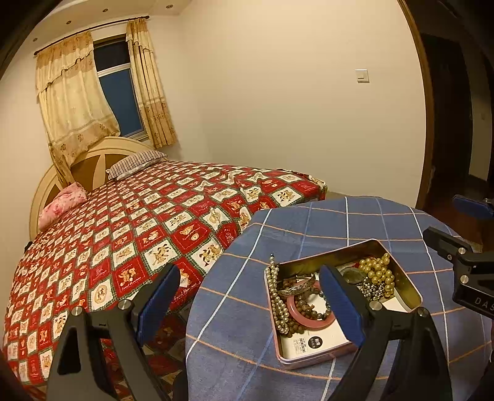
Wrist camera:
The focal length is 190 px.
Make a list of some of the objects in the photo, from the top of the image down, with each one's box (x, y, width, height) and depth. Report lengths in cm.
yellow curtain: [126, 19, 50, 130]; 175.2 cm
white light switch: [355, 69, 15, 14]; 85.4 cm
striped pillow: [106, 150, 61, 30]; 155.7 cm
pearl bead necklace: [265, 253, 25, 81]; 22.6 cm
silver bangle: [277, 274, 39, 24]; 24.6 cm
pink bangle bracelet: [287, 280, 49, 50]; 20.7 cm

